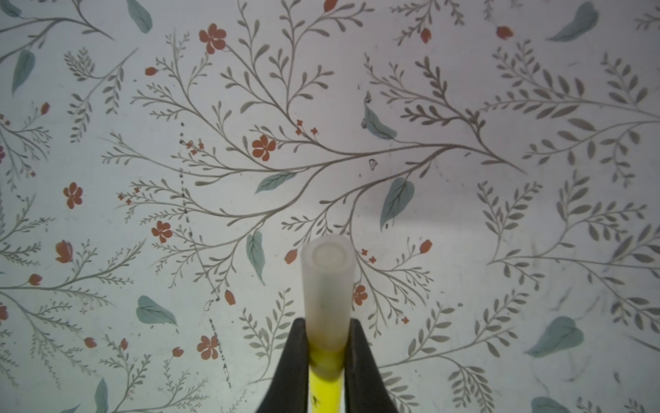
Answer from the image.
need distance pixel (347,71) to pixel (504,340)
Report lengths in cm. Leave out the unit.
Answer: 18.0
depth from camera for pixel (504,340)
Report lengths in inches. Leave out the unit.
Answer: 5.4
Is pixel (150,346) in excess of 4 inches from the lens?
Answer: Yep.
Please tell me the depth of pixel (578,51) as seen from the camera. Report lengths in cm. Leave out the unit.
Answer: 12.9
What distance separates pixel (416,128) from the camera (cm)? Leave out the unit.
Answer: 14.0
